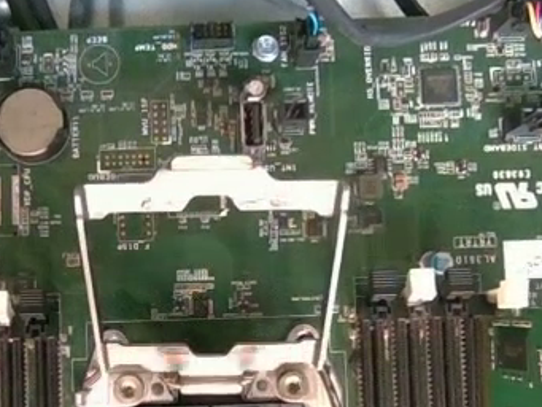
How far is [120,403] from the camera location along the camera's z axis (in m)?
0.169

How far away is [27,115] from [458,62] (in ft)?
0.426

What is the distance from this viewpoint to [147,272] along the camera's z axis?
7.18 inches

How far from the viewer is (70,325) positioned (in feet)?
0.581

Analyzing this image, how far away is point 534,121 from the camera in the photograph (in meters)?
0.195

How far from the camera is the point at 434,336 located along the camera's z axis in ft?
0.606

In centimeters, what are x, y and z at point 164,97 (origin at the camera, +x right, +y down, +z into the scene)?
(-3.2, -3.2, 19.2)

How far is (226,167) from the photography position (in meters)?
0.138

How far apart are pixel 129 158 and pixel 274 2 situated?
7.1 centimetres

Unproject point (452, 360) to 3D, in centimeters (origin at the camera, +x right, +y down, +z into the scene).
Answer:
(5.1, 4.5, 18.4)

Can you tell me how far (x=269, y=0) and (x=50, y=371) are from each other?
5.33 inches

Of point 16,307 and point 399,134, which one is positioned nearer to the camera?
point 16,307

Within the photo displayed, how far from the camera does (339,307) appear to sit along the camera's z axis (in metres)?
0.187

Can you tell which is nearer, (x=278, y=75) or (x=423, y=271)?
(x=423, y=271)

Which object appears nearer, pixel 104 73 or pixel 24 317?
pixel 24 317

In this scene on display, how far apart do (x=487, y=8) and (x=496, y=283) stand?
80 mm

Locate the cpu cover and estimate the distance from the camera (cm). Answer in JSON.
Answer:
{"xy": [213, 188], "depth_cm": 14.0}

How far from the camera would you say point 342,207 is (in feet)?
0.463
